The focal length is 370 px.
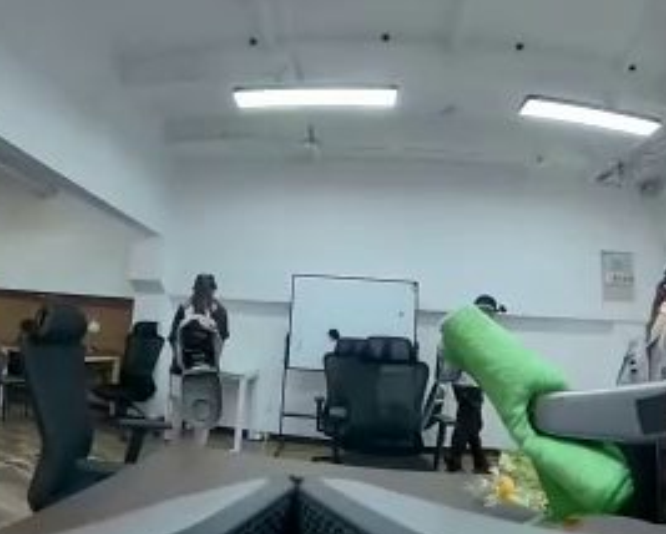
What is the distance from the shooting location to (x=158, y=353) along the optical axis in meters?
3.511

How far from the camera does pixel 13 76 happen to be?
5.696 feet

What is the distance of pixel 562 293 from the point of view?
366.1 centimetres

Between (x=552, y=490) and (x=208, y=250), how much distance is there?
3.975 metres

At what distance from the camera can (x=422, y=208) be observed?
3.900 metres

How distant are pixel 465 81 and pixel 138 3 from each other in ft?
8.832

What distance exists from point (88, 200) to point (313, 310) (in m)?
2.228

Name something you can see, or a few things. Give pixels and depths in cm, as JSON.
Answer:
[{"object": "cloth", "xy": [505, 360], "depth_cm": 21.2}]

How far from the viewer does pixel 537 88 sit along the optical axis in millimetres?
3003

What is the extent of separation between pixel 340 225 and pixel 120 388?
282.1 centimetres

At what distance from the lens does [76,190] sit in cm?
258.9

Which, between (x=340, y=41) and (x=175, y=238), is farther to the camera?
(x=175, y=238)

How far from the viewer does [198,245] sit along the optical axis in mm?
3875

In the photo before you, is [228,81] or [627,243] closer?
[228,81]

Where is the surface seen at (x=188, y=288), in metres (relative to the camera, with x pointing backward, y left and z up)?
(-3.787, 1.530, -0.213)

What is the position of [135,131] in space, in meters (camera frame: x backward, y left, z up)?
(-3.203, 1.840, 1.331)

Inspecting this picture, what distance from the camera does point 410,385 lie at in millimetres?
2172

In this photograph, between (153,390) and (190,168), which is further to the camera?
(190,168)
